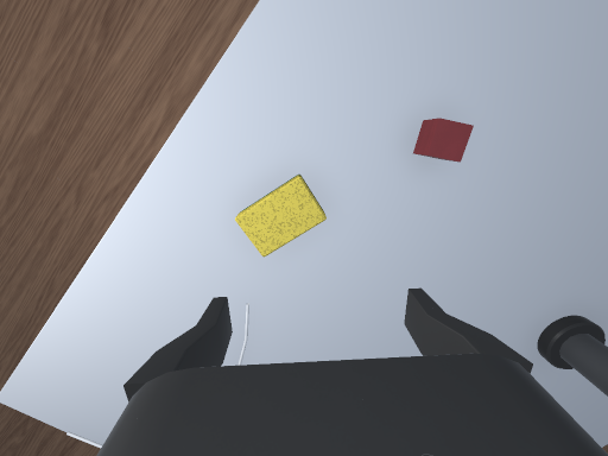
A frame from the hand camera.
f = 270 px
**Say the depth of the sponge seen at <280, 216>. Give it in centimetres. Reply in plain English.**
From where the picture was taken, the sponge seen at <280, 216> is about 32.9 centimetres away.

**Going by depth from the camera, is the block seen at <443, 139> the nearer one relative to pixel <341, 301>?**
yes

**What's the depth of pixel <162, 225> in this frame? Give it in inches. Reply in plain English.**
Pixel <162, 225> sits 14.0 inches from the camera.

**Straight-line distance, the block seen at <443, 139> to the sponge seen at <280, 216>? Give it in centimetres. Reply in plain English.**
The vector from the block seen at <443, 139> to the sponge seen at <280, 216> has a length of 20.2 centimetres.

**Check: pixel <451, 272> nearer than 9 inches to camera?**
no

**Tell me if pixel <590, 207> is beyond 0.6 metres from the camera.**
no

